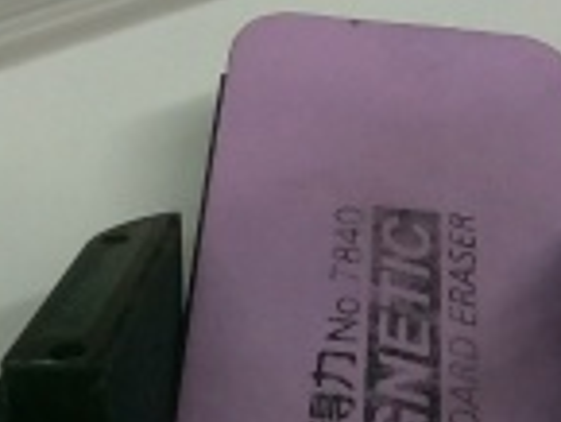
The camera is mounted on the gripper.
Operator: Let me know the depth of the surface at [439, 222]. [centimeters]
Robot: 9.2 centimetres
Operator: Compute the depth of the surface at [381, 90] in camera coordinates. [centimeters]
Robot: 9.9 centimetres
Operator: The surface at [129, 396] further away than the surface at [94, 71]?
Robot: no
Operator: If I'm looking through this camera, how far away is the surface at [253, 29] in centimeters?
Robot: 10.4 centimetres
